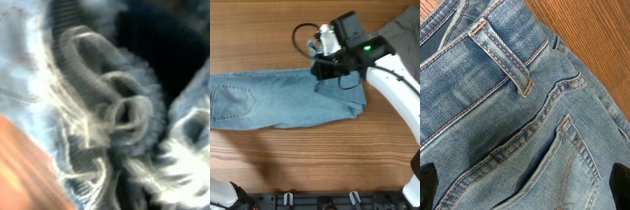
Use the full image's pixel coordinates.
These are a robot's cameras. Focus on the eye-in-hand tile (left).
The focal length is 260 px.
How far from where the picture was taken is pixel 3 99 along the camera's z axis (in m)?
0.40

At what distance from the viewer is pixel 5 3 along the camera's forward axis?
15.26 inches

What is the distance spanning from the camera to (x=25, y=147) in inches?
16.49

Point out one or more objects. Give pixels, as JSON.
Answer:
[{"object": "frayed hems", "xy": [136, 123]}]

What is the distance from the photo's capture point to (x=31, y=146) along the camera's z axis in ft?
1.34

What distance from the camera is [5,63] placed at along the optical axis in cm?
38.7

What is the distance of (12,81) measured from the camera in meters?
0.38

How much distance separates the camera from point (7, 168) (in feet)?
1.47
